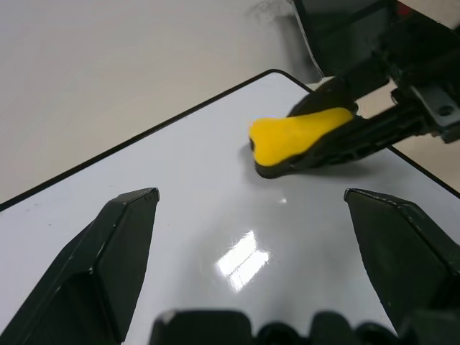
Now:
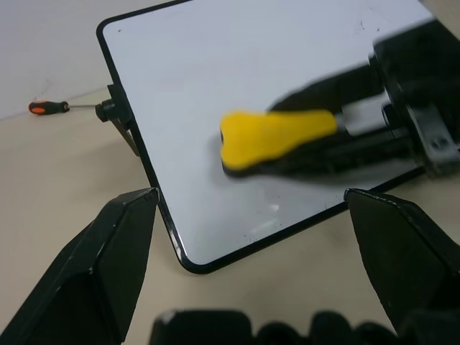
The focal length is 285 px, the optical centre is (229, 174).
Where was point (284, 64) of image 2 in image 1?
[193, 253]
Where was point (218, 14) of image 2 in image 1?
[92, 201]
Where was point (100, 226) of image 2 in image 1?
on the gripper
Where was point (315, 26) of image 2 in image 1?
[217, 186]
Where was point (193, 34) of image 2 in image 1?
[58, 244]
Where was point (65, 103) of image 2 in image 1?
out of view
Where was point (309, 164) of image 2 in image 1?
moved
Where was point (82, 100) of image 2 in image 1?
out of view
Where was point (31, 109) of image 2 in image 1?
out of view
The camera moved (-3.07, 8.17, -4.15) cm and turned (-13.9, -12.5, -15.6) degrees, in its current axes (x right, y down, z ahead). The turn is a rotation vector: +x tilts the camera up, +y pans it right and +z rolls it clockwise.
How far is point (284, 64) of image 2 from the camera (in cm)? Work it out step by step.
Match in image 1: (193, 253)
Lens distortion: small
With the camera's turn undone = (193, 253) rotated by (13.9, 12.5, 15.6) degrees = (245, 178)
Parallax in y = 178 - 64 = 114 px
Pixels from centre = 178 - 174 = 4 px
Depth = (focal length · move down - pixels from centre · move ahead) / parallax = (285 · 8.17 - 4 · (-4.15)) / 114 = (2328.45 - (-16.6)) / 114 = 2345.05 / 114 = 20.6 cm
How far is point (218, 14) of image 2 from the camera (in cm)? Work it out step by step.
Match in image 1: (92, 201)
Lens distortion: small
With the camera's turn undone = (92, 201) rotated by (13.9, 12.5, 15.6) degrees = (167, 105)
Parallax in y = 105 - 14 = 91 px
Pixels from centre = 105 - 174 = -69 px
Depth = (focal length · move down - pixels from centre · move ahead) / parallax = (285 · 8.17 - (-69) · (-4.15)) / 91 = (2328.45 - 286.35) / 91 = 2042.1 / 91 = 22.4 cm
